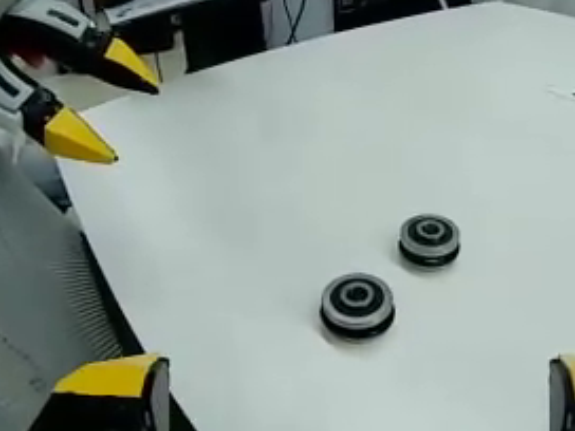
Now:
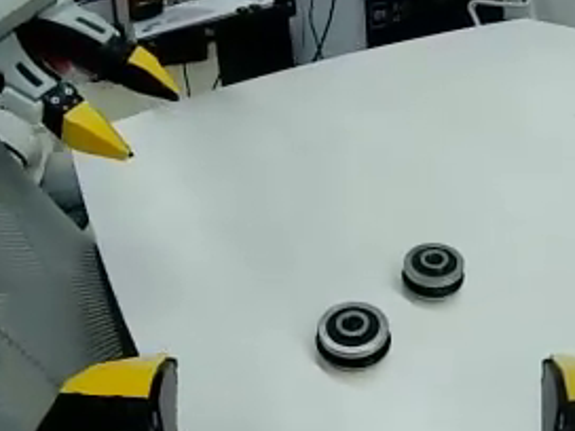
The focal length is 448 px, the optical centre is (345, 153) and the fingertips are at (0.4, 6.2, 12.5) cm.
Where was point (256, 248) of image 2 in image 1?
[247, 228]
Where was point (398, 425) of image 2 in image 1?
[408, 394]
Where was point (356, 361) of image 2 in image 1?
[361, 331]
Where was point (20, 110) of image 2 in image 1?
out of view
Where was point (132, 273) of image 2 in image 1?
[121, 262]
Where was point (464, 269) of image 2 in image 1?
[459, 239]
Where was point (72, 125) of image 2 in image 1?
[54, 135]
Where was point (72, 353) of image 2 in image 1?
[64, 342]
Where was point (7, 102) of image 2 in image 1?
out of view
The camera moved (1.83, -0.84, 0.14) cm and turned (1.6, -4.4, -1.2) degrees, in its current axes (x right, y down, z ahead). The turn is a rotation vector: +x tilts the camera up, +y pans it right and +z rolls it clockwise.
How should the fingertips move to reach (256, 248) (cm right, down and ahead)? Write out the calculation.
Match in image 1: (247, 228)
Lens distortion: small
Without the rotation = (247, 228) rotated by (-1.6, 4.4, 1.2) degrees = (280, 238)
Disparity in x = 280 − 256 = 24 px
Pixels from centre = 280 − 345 = -65 px
Depth = (focal length × move right − pixels from centre × move ahead) ÷ disparity = (448 × 1.83 − (-65) × 0.14) ÷ 24 = (819.84 − (-9.1)) ÷ 24 = 828.94 ÷ 24 = 34.5 cm
Right of the camera ≈ -7.0 cm
Down from the camera ≈ 7.5 cm
Offset = (right, down, depth) − fingertips = (-7.0, 7.5, 34.5) − (0.4, 6.2, 12.5) = (-7.4, 1.3, 22.0) cm
Between the fingers? no
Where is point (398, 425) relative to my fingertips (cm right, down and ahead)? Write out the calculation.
Match in image 1: (408, 394)
Lens distortion: significant, but it mostly cancels in the depth
Without the rotation = (408, 394) rotated by (-1.6, 4.4, 1.2) degrees = (439, 416)
Disparity in x = 439 − 398 = 41 px
Pixels from centre = 439 − 345 = 94 px
Depth = (focal length × move right − pixels from centre × move ahead) ÷ disparity = (448 × 1.83 − 94 × 0.14) ÷ 41 = (819.84 − 13.16) ÷ 41 = 806.68 ÷ 41 = 19.7 cm
Right of the camera ≈ 2.7 cm
Down from the camera ≈ 13.9 cm
Offset = (right, down, depth) − fingertips = (2.7, 13.9, 19.7) − (0.4, 6.2, 12.5) = (2.3, 7.7, 7.2) cm
Between the fingers? no
